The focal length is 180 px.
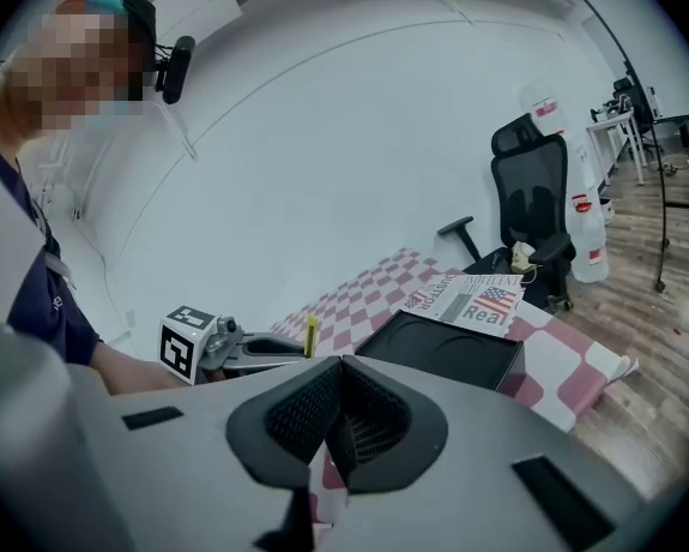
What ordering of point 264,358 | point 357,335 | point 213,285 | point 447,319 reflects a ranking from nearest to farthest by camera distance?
point 264,358
point 447,319
point 357,335
point 213,285

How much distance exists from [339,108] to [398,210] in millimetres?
703

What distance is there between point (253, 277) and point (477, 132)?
174.5 centimetres

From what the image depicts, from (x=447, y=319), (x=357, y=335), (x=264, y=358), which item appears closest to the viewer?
(x=264, y=358)

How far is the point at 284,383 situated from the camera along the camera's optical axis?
76 mm

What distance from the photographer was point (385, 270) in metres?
0.865

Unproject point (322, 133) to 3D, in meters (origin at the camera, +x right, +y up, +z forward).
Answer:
(-0.123, 0.806, 0.855)

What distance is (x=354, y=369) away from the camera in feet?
0.325

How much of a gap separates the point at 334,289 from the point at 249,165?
920 mm

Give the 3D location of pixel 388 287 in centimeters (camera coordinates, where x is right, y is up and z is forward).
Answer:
(17.2, -4.5, 69.0)

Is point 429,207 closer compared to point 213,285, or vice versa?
point 429,207

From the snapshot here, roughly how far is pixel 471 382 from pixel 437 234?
3.269 ft

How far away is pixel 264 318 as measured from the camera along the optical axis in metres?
1.162

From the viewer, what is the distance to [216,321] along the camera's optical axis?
0.211 m

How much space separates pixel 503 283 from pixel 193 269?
1610 millimetres

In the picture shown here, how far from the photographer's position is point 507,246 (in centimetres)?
91.5

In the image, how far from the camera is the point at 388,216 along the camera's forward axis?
0.978m

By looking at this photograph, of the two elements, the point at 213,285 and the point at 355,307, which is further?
the point at 213,285

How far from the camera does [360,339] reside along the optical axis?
0.507 meters

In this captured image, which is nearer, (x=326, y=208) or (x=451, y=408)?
(x=451, y=408)

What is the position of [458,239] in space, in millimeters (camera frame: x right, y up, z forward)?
(709, 221, 1005)

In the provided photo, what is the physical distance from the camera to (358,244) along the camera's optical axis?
3.352 feet

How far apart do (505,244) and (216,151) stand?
1955 mm
